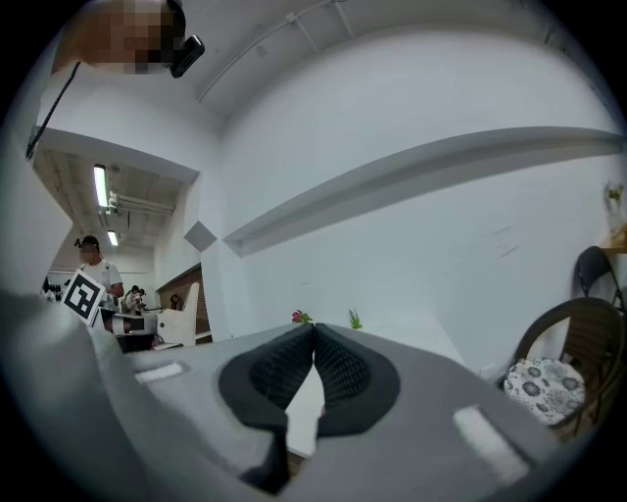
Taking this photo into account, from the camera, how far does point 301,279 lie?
87.2 centimetres

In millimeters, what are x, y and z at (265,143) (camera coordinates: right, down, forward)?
(-347, -751, 891)

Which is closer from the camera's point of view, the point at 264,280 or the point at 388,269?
the point at 388,269

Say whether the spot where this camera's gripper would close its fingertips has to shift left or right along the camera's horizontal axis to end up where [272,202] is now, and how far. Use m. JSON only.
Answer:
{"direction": "left", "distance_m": 0.231}

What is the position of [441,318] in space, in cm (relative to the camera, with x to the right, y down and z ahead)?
(57.2, 31.1, 51.3)

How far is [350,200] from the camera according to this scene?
76.5 centimetres

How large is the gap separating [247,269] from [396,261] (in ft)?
3.413

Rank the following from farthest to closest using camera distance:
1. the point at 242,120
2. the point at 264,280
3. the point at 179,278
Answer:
1. the point at 179,278
2. the point at 242,120
3. the point at 264,280

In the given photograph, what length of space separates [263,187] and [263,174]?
0.345ft

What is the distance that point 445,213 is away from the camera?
1.774 ft

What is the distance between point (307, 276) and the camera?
0.853 meters

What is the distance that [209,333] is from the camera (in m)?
1.158

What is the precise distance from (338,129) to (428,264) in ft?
2.575

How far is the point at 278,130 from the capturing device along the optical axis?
2.772 feet

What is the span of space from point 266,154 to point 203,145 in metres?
0.934

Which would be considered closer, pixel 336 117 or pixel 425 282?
pixel 425 282

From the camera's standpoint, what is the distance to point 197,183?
106.9 centimetres

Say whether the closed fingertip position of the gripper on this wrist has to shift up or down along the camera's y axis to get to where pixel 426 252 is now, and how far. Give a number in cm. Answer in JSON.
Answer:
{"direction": "up", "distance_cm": 4.0}

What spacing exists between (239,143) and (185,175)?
1.946 feet

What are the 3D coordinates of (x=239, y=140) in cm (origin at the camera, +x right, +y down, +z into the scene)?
(-69.2, -99.9, 109.2)

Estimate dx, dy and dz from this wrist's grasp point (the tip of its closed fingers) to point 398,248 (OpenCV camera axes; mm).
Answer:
(395, -57, 530)

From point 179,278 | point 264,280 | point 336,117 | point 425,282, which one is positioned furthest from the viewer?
point 179,278

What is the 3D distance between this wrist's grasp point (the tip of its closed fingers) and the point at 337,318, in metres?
0.725

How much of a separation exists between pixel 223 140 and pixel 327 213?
1567 millimetres

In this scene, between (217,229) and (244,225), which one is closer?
(244,225)

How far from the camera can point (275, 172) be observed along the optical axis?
0.809 meters

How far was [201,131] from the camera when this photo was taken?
1.094 meters
